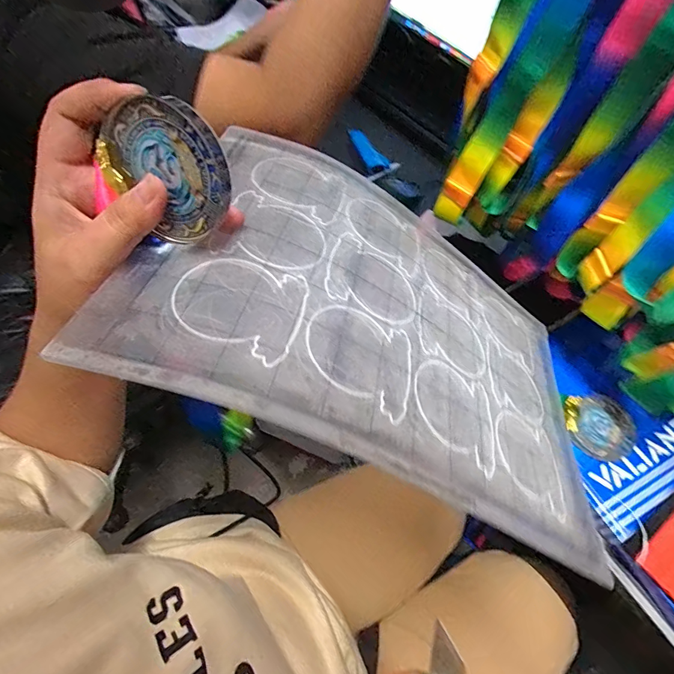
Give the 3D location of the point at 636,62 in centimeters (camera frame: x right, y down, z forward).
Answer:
(22.5, -20.7, 30.6)

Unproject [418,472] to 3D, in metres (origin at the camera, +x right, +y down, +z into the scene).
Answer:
(0.039, 0.064, 0.193)

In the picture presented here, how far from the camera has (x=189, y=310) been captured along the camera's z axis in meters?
0.20

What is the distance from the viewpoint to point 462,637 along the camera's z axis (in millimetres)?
513

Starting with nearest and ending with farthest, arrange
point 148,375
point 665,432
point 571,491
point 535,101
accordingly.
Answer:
point 148,375 → point 571,491 → point 535,101 → point 665,432

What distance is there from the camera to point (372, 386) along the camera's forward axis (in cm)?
20.6

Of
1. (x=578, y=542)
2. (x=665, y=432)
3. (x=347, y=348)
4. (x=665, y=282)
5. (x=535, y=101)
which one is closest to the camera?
(x=347, y=348)

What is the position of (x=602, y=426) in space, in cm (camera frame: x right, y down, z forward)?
(27.4, 9.3, 41.9)

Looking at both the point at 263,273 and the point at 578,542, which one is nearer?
the point at 263,273

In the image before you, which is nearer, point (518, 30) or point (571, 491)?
point (571, 491)

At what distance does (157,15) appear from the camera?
84.1 centimetres

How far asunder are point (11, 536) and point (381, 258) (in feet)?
0.85

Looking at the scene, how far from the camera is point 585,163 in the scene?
36.0 centimetres

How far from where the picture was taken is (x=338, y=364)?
0.665ft

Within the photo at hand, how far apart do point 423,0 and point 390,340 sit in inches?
33.89

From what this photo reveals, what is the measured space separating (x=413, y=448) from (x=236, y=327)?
104 mm

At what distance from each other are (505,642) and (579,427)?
30.1 centimetres

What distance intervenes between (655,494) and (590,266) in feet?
0.74

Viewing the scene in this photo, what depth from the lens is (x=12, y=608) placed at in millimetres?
183

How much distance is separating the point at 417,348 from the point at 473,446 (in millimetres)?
63

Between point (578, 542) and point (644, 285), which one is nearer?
point (578, 542)

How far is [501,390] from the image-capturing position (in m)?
0.28

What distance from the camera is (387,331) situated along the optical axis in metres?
0.24
